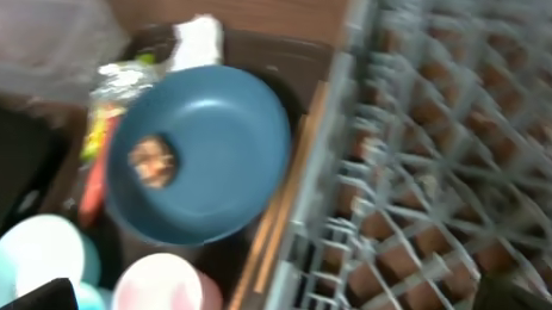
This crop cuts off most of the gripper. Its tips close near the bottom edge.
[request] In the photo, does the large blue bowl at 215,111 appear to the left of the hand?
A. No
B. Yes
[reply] B.
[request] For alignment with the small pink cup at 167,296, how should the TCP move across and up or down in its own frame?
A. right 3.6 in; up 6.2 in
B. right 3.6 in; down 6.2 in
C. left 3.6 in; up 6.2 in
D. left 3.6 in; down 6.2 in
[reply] D.
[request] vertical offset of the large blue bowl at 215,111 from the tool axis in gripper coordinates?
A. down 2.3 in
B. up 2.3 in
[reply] A.
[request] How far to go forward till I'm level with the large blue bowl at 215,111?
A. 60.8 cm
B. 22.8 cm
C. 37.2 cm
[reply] C.
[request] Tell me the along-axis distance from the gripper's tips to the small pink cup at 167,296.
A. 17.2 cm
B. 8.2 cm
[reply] A.
